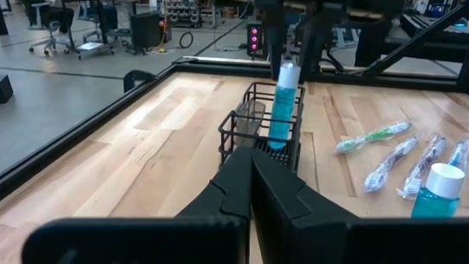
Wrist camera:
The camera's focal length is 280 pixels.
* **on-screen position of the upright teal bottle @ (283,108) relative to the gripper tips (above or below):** Above
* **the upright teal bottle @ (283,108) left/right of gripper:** Right
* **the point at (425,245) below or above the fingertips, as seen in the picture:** Below
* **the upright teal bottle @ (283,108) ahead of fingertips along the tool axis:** 20.2 cm
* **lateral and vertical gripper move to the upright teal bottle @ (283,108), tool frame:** Right 5.7 cm, down 4.9 cm
